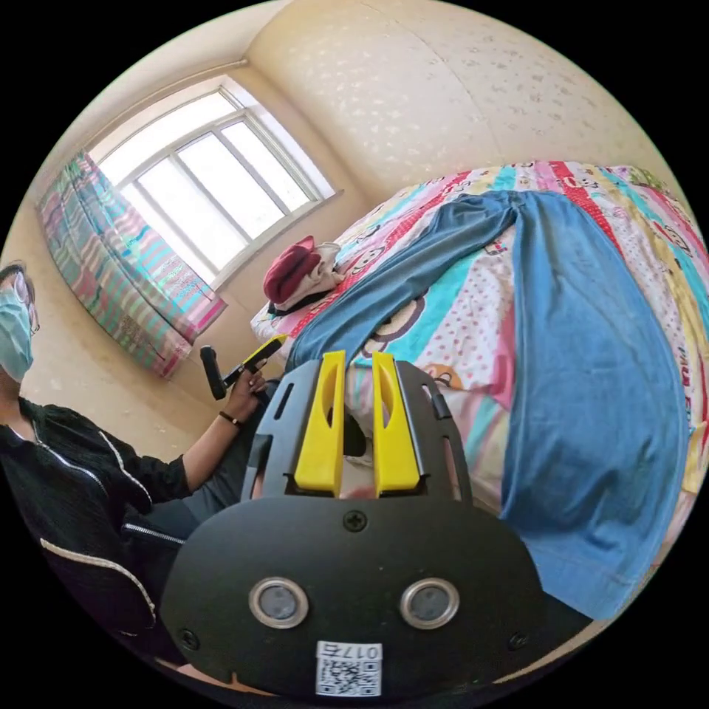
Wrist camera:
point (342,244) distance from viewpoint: 3.8 ft.
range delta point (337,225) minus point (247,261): 1.1 ft.
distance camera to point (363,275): 2.2 ft.
